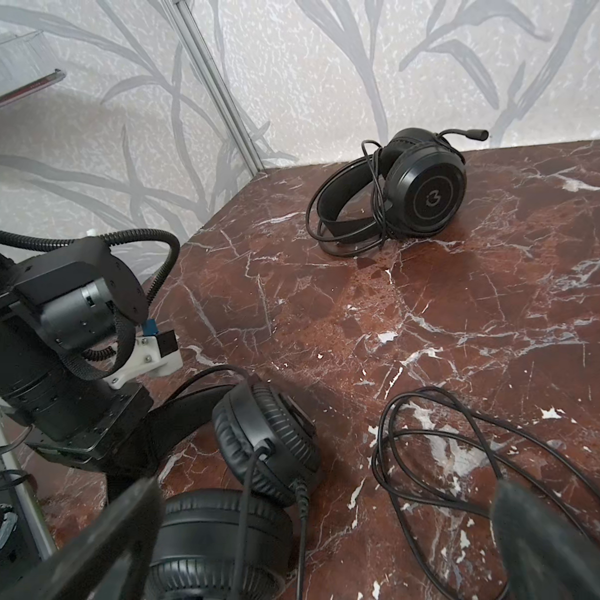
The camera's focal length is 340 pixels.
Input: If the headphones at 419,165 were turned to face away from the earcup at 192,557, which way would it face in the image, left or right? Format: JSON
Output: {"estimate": "right"}
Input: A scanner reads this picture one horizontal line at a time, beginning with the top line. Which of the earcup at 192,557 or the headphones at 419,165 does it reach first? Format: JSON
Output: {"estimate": "the headphones"}
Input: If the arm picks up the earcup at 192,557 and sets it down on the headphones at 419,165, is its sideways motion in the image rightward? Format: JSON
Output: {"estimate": "yes"}
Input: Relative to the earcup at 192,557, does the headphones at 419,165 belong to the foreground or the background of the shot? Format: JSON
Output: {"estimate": "the background"}
